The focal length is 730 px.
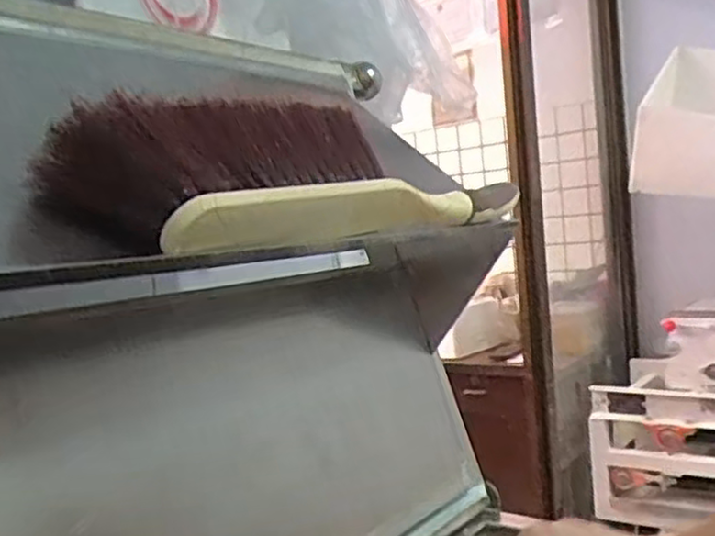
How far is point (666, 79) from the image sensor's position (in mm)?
1927

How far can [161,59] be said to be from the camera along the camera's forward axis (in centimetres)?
53.8

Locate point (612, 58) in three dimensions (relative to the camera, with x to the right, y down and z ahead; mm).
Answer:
(830, -682, 2366)

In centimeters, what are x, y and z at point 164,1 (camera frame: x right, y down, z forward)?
(-23.2, -32.1, 87.8)

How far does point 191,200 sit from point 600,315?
2083 mm

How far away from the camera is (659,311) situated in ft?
7.222

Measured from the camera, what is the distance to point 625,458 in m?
1.884

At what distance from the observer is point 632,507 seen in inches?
74.29

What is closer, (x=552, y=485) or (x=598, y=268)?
(x=552, y=485)

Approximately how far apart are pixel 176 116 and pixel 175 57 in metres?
0.240

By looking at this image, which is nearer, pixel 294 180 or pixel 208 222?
pixel 208 222

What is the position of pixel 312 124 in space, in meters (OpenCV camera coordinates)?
(-0.026, -0.083, 0.421)

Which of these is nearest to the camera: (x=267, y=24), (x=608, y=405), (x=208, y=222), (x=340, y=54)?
(x=208, y=222)

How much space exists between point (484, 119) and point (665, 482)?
5.144ft

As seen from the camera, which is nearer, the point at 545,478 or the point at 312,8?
the point at 312,8

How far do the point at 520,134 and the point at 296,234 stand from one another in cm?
164.6

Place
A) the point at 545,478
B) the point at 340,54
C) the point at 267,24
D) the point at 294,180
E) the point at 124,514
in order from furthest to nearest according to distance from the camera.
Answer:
the point at 545,478, the point at 340,54, the point at 267,24, the point at 124,514, the point at 294,180

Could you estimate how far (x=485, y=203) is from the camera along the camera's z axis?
1.719 feet

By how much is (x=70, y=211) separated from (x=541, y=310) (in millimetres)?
1927

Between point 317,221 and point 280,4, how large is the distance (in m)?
0.626

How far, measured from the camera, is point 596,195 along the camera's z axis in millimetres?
2635

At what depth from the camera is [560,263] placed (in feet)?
8.445

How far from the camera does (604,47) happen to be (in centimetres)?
234.5
